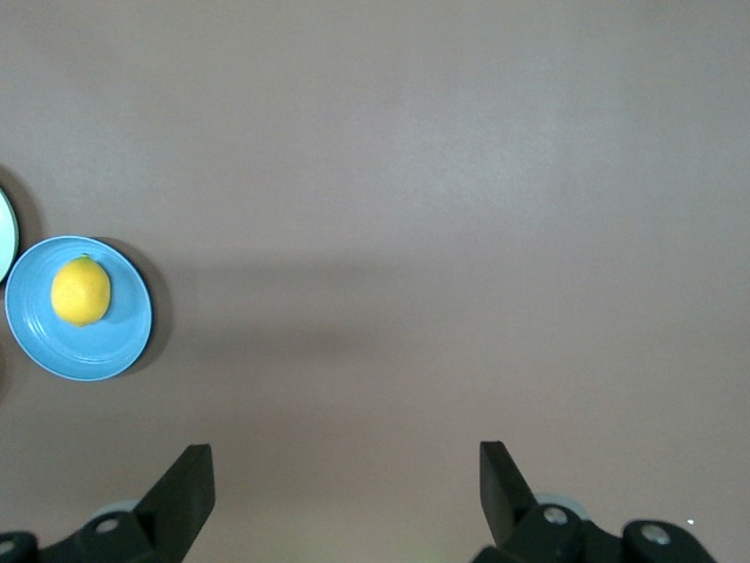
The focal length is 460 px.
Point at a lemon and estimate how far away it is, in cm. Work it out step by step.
Position in the image: (82, 292)
Opposite edges: (58, 316), (104, 270)
Apparent span = √((104 − 58)² + (316 − 270)²) = 65 px
True span ≈ 7.8 cm
Depth = focal length × true span ÷ apparent span = 460 × 7.8 ÷ 65 = 55.2 cm
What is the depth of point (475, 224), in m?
0.58
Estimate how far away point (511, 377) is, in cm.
61.4
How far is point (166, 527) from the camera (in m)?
0.12
